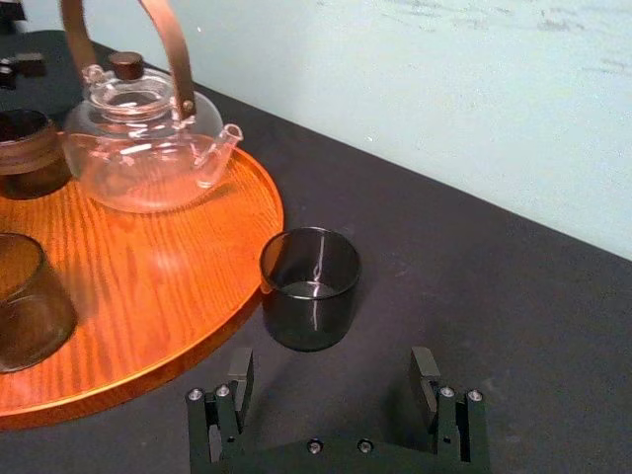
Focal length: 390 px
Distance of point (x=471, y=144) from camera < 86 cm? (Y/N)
Y
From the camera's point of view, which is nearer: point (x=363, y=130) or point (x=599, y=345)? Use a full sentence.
Looking at point (x=363, y=130) and point (x=599, y=345), the camera sits closer to point (x=599, y=345).
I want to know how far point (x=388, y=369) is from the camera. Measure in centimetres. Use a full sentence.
The depth at point (x=388, y=369) is 25.8 cm.
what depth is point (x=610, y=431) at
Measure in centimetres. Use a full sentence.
The depth of point (x=610, y=431) is 23.5 cm.
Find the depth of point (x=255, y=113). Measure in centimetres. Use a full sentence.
Relative to the camera, point (x=255, y=113) sits at a depth of 53.4 cm.
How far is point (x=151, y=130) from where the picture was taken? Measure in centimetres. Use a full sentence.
The depth at point (x=151, y=130) is 31.7 cm.
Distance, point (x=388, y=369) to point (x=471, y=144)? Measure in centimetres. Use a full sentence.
The 3D distance between point (x=388, y=369) and point (x=471, y=144) comes to 25.3 cm.
